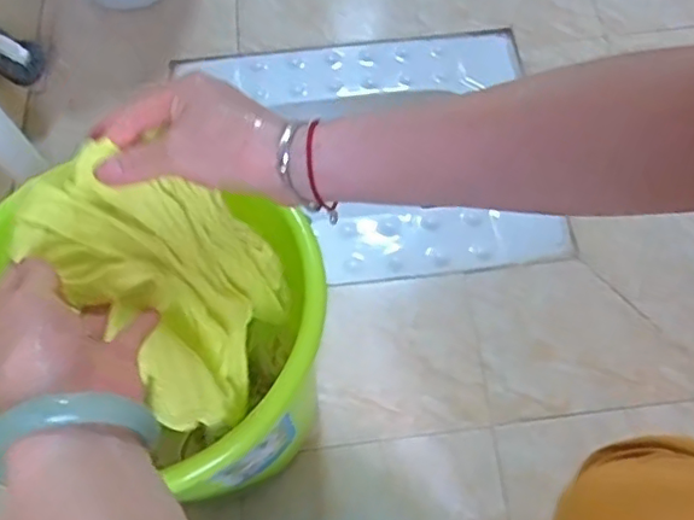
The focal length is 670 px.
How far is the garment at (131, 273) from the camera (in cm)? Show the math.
Opposite edges: (35, 179), (246, 414)
Physical size ≈ 22.4 cm
Size in the image = √((246 − 35)² + (414 − 179)²) = 316 px
Distance = focal length × physical size ÷ size in the image = 670 × 22.4 ÷ 316 = 47.5 cm
